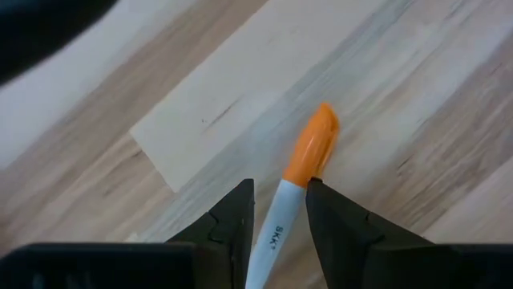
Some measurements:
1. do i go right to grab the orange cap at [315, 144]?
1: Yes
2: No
1
